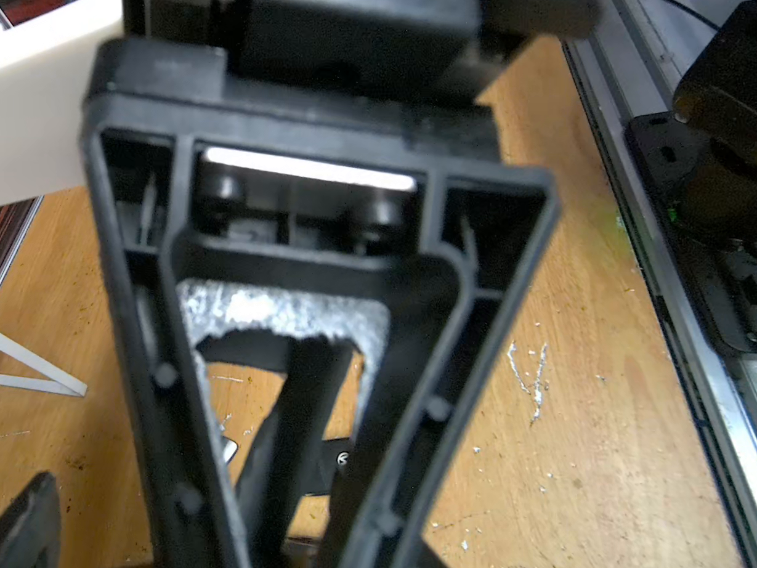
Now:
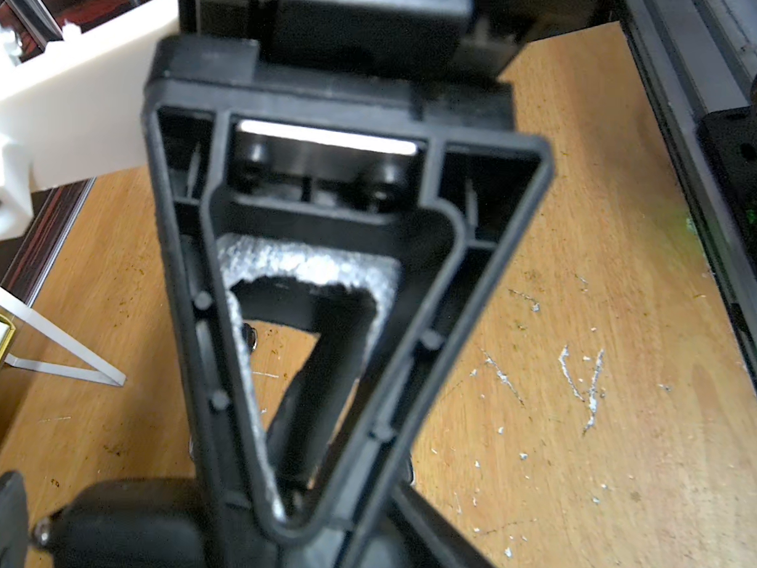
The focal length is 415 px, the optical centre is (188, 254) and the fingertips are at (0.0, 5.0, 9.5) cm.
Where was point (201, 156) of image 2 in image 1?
[157, 189]
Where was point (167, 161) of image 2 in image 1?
[114, 196]
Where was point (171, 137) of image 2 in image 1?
[119, 167]
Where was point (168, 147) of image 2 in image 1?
[115, 180]
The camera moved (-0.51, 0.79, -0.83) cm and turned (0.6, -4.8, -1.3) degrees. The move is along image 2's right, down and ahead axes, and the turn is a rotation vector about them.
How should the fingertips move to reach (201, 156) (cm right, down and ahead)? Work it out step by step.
Match in image 1: (157, 189)
Lens distortion: small
With the camera's turn undone = (157, 189) rotated by (-0.6, 4.8, 1.3) degrees = (193, 193)
Shift in y = 193 − 156 = 37 px
Pixels from centre = 193 − 254 = -61 px
Depth = (focal length × move down − pixels from centre × move ahead) / shift = (415 × 0.79 − (-61) × (-0.83)) / 37 = (327.85 − 50.63) / 37 = 277.22 / 37 = 7.5 cm
Right of the camera = (x − centre x) × depth / focal length = (201 − 188) × 7.5 / 415 = 0.2 cm
Down from the camera = (y − centre y) × depth / focal length = (156 − 254) × 7.5 / 415 = -1.8 cm
From the fingertips = (right, down, depth) − fingertips = (0.2, -1.8, 7.5) − (0.0, 5.0, 9.5) = (0.2, -6.8, -2.0) cm
Would closing now pinch that exact spot? no
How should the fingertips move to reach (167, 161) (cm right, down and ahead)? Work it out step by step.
Match in image 1: (114, 196)
Lens distortion: small
With the camera's turn undone = (114, 196) rotated by (-0.6, 4.8, 1.3) degrees = (151, 200)
Shift in y = 200 − 161 = 39 px
Pixels from centre = 200 − 254 = -54 px
Depth = (focal length × move down − pixels from centre × move ahead) / shift = (415 × 0.79 − (-54) × (-0.83)) / 39 = (327.85 − 44.82) / 39 = 283.03 / 39 = 7.3 cm
Right of the camera = (x − centre x) × depth / focal length = (167 − 188) × 7.3 / 415 = -0.4 cm
Down from the camera = (y − centre y) × depth / focal length = (161 − 254) × 7.3 / 415 = -1.6 cm
From the fingertips = (right, down, depth) − fingertips = (-0.4, -1.6, 7.3) − (0.0, 5.0, 9.5) = (-0.4, -6.6, -2.2) cm
Would closing now pinch that exact spot? no
